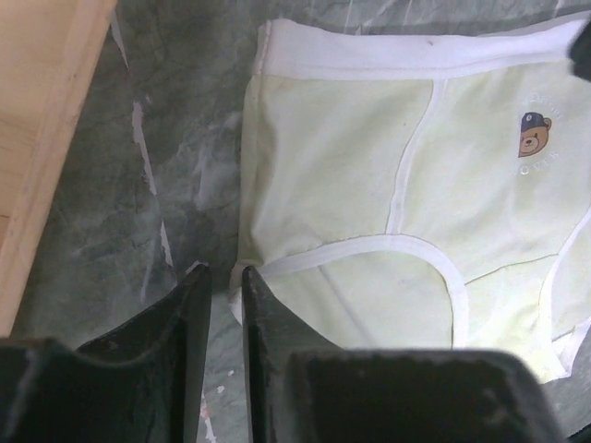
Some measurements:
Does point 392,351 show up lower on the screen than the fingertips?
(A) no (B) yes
(B)
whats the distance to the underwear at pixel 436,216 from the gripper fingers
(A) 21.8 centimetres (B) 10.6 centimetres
(B)
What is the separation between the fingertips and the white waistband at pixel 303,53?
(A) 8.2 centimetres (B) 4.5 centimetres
(A)
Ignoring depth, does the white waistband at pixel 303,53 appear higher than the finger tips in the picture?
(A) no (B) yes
(B)
